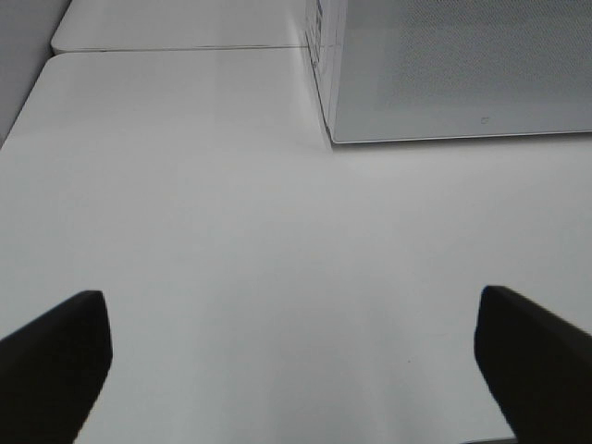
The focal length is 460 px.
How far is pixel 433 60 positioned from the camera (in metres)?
0.443

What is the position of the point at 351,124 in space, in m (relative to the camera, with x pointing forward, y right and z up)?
(0.491, 0.061, 0.083)

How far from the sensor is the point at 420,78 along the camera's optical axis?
456mm

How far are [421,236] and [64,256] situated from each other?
1.117 ft

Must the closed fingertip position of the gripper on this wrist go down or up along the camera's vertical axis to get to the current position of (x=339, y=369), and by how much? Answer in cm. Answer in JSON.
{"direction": "down", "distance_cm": 9.9}

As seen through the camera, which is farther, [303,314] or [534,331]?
[303,314]

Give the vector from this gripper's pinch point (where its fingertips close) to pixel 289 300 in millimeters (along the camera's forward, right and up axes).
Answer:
(277, -4, -54)

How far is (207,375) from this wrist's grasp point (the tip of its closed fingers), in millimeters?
266

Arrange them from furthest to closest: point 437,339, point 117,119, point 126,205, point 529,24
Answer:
1. point 117,119
2. point 126,205
3. point 529,24
4. point 437,339

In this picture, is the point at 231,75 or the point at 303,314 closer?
the point at 303,314

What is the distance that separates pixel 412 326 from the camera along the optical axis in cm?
37.9

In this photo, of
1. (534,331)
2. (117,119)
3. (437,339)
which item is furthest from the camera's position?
(117,119)

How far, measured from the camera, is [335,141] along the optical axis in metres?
0.513

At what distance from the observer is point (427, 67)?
449mm

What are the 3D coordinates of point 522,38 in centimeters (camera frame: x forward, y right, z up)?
(43.0, 21.2, 15.2)

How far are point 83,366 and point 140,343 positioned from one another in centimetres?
29.2

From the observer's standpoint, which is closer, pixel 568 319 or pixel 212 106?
pixel 568 319

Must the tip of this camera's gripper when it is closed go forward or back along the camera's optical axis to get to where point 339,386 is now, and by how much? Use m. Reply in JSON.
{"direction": "forward", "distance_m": 0.227}

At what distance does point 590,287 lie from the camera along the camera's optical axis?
0.396m

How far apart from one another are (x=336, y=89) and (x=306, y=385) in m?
0.285

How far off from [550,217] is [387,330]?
207mm

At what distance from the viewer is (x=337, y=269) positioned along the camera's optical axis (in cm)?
41.7

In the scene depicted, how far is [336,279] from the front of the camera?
41.0 centimetres

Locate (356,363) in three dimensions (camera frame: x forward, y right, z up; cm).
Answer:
(35.9, 4.9, -12.6)

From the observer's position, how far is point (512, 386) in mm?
106

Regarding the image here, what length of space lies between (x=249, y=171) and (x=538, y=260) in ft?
0.976

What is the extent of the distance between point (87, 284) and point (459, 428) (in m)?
0.328
